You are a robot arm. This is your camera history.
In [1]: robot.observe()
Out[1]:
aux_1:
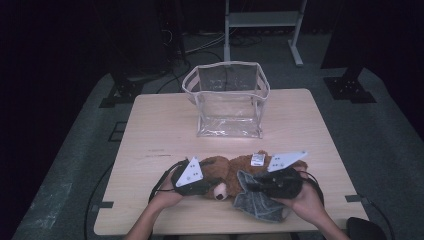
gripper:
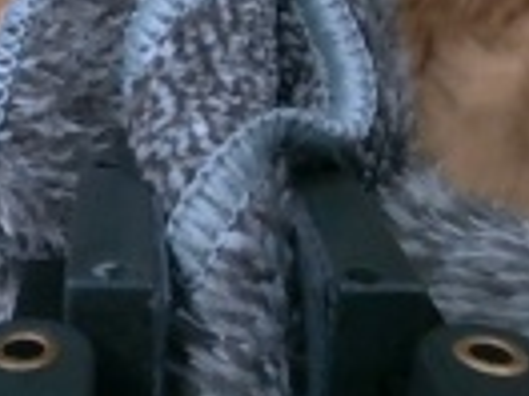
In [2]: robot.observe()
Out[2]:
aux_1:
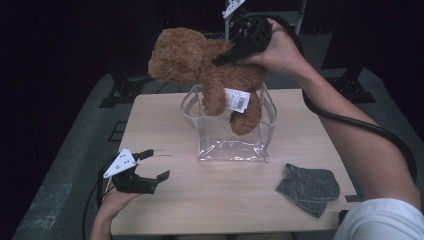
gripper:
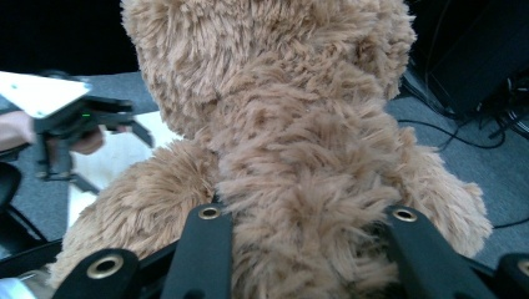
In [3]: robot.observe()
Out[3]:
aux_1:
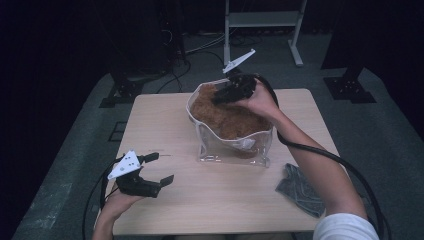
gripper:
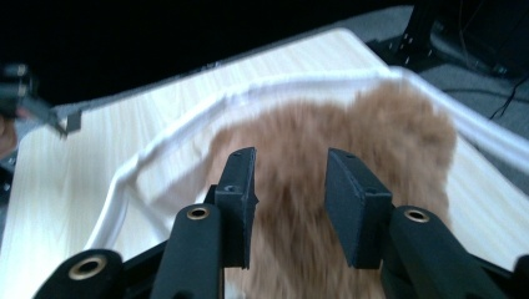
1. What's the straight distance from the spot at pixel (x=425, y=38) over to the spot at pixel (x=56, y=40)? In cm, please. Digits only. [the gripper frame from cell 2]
178.2
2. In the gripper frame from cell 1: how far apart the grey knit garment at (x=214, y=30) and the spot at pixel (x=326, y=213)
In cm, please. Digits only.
3.0
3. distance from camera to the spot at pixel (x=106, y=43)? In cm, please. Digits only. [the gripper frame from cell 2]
112.7
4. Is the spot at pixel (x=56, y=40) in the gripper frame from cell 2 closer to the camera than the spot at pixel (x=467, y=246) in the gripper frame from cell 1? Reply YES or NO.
NO
